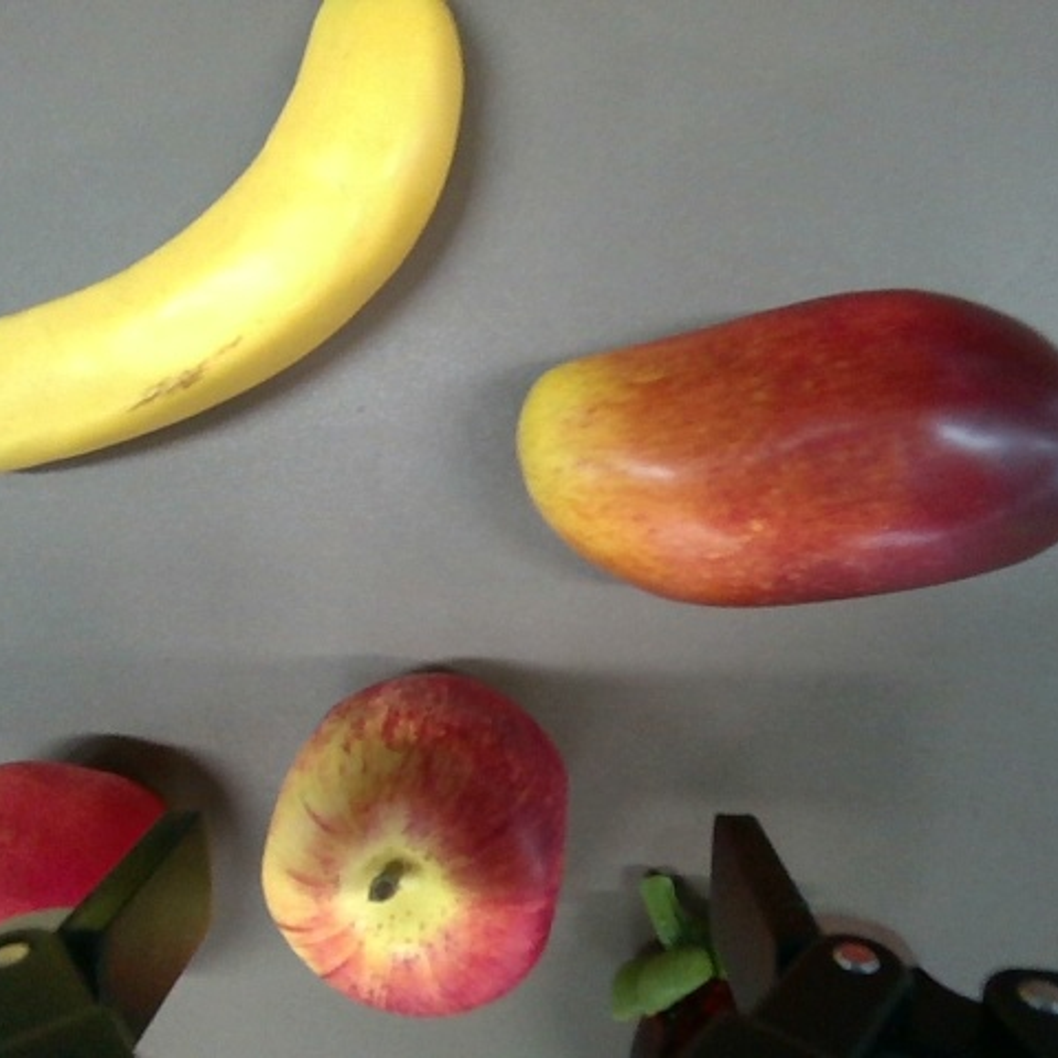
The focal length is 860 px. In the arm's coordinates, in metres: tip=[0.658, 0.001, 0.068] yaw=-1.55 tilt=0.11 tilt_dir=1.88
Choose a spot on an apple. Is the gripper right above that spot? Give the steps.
Apple: pixel (419, 838)
Spot straight below the gripper: (470, 831)
Gap right in the image ≈ -0.011 m
Gap up in the image ≈ -0.002 m
Image right, in the arm's axes = (cos(yaw), sin(yaw)) = (cos(-1.55), sin(-1.55)) = (0.021, -1.000)
Image up, in the arm's axes = (-sin(yaw), cos(yaw)) = (1.000, 0.021)
Move = gap right · image right + gap up · image up = -0.011 · (0.021, -1.000) + (-0.002) · (1.000, 0.021) = (-0.002, 0.011) m
Target = tip + move = (0.658, 0.001) + (-0.002, 0.011) = (0.656, 0.012) m
Length of the move = √((-0.002)² + 0.011²) = 0.011 m
Lined up (within 0.02 m)? 0.011 < 0.02, so yes
